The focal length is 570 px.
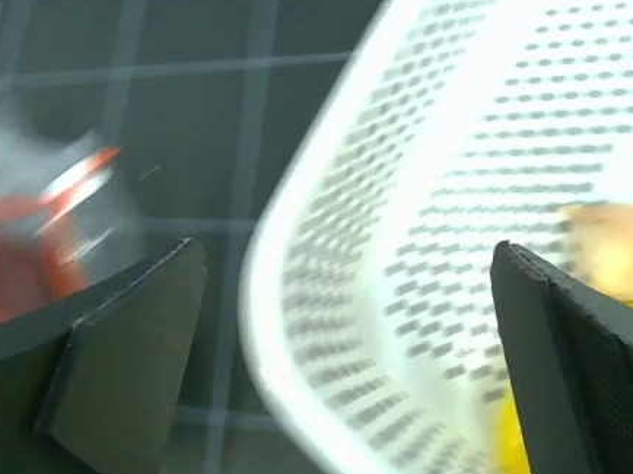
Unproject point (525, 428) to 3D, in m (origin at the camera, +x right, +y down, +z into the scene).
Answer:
(0.044, 0.040, 0.120)

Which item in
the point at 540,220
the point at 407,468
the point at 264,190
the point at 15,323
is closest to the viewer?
the point at 15,323

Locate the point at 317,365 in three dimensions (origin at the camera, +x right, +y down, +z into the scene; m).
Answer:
(0.001, 0.053, 0.245)

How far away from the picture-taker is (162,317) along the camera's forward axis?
0.121 m

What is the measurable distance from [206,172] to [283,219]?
13.3 cm

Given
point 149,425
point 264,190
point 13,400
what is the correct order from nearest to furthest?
point 13,400, point 149,425, point 264,190

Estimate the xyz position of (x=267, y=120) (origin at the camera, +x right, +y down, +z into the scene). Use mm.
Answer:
(-30, -72, 352)

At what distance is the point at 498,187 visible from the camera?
295 mm

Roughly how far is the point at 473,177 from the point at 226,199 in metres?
0.147

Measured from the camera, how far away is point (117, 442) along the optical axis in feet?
0.334

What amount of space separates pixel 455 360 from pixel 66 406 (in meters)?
0.231

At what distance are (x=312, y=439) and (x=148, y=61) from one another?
0.926 feet

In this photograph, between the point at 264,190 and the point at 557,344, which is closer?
the point at 557,344

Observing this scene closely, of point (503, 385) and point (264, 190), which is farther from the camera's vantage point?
point (264, 190)

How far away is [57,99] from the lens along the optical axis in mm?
408

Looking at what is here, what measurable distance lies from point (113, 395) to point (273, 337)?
5.35 inches

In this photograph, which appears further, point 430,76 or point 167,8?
point 167,8

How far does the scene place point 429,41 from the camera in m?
0.251

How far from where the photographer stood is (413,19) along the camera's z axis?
0.783ft

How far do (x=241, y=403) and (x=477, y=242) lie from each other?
154 mm

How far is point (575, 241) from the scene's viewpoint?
0.262 metres

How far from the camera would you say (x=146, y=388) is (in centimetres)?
11.3

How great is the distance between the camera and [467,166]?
0.302 m
